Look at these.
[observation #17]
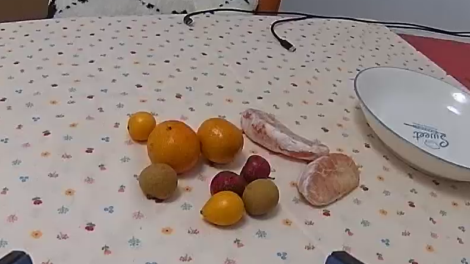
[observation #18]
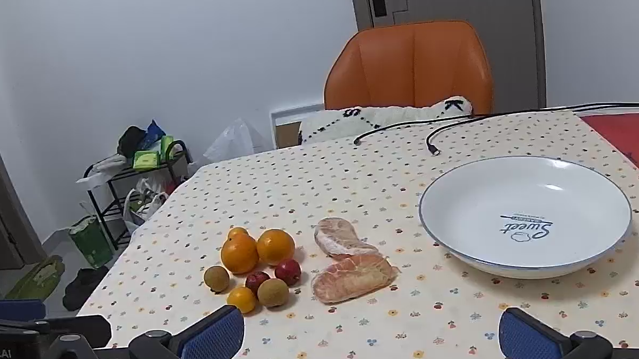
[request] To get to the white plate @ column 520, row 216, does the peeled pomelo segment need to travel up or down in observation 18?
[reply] up
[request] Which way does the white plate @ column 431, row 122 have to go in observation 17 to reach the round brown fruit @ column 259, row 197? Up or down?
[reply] down
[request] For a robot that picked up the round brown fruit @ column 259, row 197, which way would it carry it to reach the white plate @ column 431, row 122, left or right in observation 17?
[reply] right
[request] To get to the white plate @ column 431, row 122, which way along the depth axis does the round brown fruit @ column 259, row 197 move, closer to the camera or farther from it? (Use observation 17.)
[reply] farther
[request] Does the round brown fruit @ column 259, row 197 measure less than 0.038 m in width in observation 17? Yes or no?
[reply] yes
